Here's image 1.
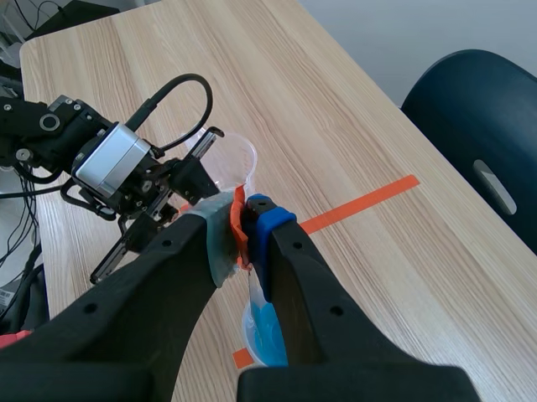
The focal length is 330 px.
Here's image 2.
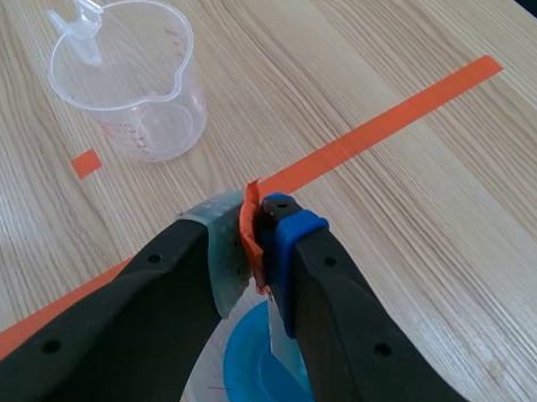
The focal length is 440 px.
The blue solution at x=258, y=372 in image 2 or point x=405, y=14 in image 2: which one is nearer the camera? The blue solution at x=258, y=372 in image 2 is the nearer one.
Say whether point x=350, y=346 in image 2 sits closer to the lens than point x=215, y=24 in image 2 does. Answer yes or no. Yes.
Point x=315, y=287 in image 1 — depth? Looks like 0.073m.
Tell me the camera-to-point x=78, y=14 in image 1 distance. About 1.242m.
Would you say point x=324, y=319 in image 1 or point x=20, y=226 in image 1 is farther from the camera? Point x=20, y=226 in image 1 is the farther one.
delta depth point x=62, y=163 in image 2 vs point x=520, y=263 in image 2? 0.075m more distance.
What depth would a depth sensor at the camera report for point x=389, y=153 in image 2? About 0.329m from the camera.
